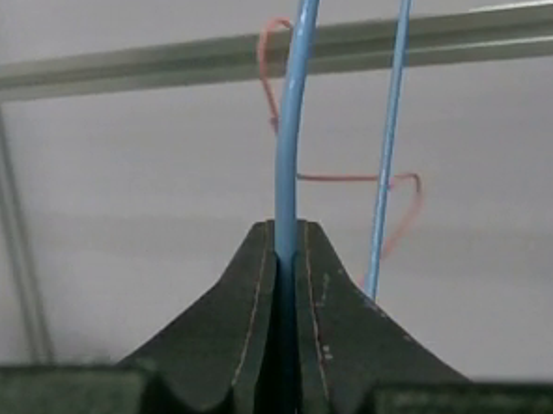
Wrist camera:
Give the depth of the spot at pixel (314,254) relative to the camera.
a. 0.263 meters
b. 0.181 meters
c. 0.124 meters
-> c. 0.124 meters
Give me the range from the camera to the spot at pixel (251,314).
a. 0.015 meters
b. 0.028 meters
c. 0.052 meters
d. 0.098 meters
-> d. 0.098 meters
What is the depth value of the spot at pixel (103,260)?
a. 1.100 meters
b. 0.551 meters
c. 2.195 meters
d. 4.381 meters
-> a. 1.100 meters
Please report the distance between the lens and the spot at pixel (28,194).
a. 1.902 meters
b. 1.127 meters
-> b. 1.127 meters
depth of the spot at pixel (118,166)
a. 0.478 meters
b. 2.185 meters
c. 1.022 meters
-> c. 1.022 meters
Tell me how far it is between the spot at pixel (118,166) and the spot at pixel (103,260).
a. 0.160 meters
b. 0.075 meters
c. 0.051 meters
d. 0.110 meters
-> a. 0.160 meters
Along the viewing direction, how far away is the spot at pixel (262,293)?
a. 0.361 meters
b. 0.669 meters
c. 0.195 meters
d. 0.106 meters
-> d. 0.106 meters
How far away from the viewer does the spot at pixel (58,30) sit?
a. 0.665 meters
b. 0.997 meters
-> b. 0.997 meters
